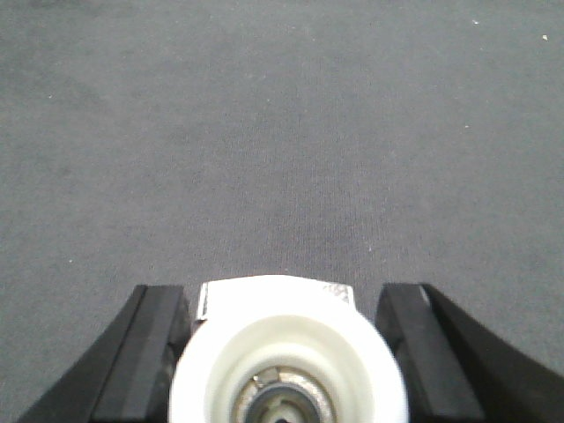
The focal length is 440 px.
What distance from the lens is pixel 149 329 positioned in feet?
0.295

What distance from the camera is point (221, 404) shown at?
0.292 ft

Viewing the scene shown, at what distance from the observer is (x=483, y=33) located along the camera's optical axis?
65.7 centimetres

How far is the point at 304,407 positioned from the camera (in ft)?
0.302

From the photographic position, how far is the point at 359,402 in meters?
0.084

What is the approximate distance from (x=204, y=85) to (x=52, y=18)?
0.305 meters

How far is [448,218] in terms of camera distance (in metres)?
0.422

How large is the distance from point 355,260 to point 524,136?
10.84 inches

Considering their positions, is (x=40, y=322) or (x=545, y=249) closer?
(x=40, y=322)

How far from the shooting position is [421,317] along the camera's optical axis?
0.308 ft

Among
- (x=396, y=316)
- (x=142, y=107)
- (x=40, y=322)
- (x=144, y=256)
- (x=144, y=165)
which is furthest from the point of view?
(x=142, y=107)

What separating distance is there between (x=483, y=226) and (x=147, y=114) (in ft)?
1.274

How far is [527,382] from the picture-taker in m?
0.070

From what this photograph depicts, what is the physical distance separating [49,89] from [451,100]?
50.4 centimetres

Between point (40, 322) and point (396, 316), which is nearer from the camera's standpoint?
point (396, 316)

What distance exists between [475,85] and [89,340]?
0.528 meters

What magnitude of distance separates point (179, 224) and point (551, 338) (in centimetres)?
32.6

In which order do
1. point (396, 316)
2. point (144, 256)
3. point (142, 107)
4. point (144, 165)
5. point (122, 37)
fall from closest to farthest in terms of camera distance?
point (396, 316) < point (144, 256) < point (144, 165) < point (142, 107) < point (122, 37)

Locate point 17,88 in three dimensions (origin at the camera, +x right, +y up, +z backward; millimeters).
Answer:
(-333, 137, -554)

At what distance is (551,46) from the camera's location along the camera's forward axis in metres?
0.638

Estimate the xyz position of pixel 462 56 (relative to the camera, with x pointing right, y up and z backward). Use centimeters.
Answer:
(25.2, 19.7, -61.3)

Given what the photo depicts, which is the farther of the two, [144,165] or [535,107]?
[535,107]

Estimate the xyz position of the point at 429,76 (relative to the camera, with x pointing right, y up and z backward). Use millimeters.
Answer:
(196, 161, -580)
